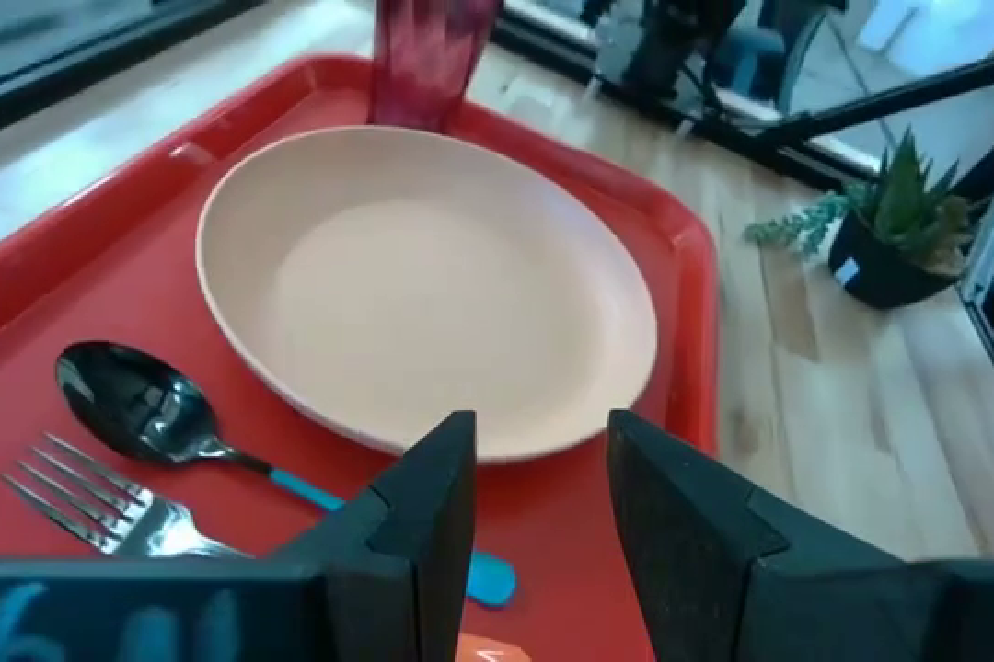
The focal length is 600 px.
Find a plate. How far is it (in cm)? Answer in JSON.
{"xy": [424, 287], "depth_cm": 35.0}
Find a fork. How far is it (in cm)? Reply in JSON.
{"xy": [146, 526], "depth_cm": 22.2}
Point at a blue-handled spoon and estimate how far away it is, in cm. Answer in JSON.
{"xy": [142, 407], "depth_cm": 23.6}
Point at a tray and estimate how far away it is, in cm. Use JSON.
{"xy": [89, 276], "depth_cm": 28.9}
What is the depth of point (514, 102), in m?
0.57
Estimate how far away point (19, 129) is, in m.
0.34
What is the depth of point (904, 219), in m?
0.46
